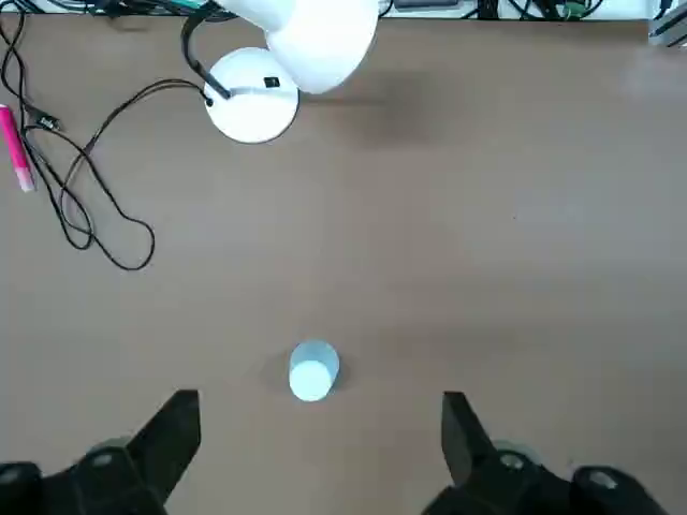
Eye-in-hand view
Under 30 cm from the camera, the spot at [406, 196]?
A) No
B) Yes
A
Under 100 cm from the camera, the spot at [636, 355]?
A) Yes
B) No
A
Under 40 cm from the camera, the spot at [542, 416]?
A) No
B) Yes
A
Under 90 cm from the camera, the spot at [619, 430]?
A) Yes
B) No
A
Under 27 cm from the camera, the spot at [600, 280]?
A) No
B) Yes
A
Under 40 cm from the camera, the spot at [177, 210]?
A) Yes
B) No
B
